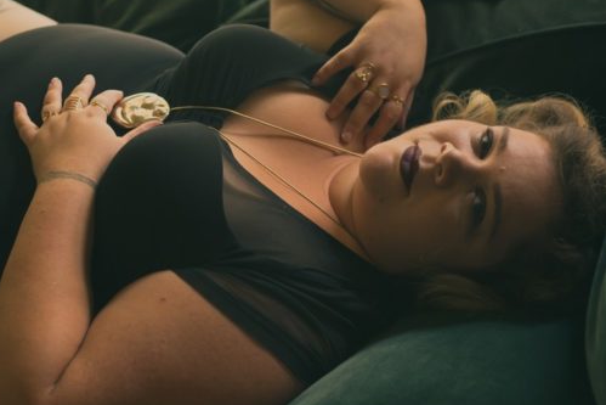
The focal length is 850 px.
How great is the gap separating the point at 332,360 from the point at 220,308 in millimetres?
178

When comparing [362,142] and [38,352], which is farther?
[362,142]

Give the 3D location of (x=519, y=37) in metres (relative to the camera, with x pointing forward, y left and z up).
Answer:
(1.41, -0.35, 0.27)

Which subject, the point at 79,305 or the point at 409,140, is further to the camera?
the point at 409,140

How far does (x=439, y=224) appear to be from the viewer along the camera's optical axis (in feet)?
3.87

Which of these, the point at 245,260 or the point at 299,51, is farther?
the point at 299,51

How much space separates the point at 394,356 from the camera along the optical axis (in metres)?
1.01

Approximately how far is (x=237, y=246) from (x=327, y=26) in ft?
2.04

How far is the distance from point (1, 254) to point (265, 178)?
395mm

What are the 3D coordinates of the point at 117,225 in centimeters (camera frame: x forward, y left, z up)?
(110, 24, -3)

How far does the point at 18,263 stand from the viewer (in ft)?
3.47

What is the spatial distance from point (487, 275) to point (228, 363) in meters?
0.42

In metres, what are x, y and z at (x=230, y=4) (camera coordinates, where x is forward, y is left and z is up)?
(1.82, 0.16, 0.43)

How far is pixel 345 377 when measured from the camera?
100 cm

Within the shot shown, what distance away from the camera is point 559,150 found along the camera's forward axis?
48.2 inches

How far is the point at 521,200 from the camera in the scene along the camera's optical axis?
1.17 m

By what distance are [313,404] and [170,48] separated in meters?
0.84

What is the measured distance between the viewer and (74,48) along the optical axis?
146 cm

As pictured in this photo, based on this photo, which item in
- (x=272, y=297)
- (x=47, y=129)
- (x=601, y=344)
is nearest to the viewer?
(x=601, y=344)

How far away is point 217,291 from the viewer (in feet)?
3.33

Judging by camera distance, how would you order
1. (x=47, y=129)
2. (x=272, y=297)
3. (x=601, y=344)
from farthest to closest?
(x=47, y=129)
(x=272, y=297)
(x=601, y=344)

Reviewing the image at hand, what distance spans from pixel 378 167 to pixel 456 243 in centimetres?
15

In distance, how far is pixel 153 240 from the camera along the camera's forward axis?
1.08 metres
